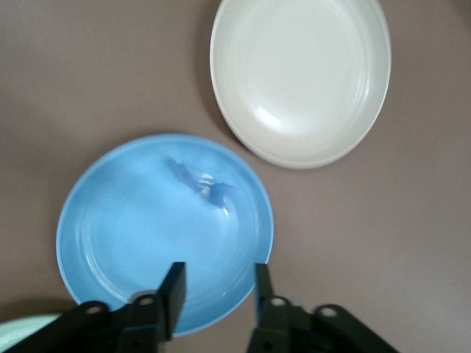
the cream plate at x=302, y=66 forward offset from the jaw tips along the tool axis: 15.0 cm
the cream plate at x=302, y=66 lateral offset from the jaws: right by 7.8 cm
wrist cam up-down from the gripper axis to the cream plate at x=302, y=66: up by 16.9 cm
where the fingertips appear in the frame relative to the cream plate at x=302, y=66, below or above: below
